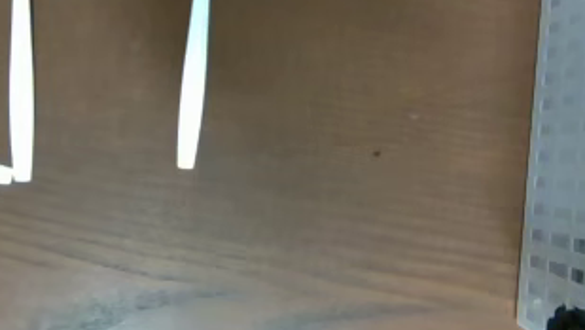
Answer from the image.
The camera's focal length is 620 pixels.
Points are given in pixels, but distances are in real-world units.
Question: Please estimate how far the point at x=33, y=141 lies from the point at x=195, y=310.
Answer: around 11.9 centimetres

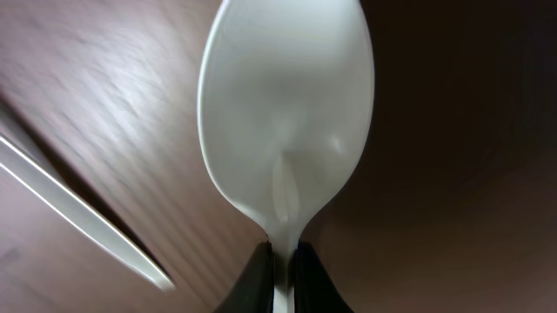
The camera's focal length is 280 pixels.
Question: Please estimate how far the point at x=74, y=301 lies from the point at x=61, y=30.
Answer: around 14.3 centimetres

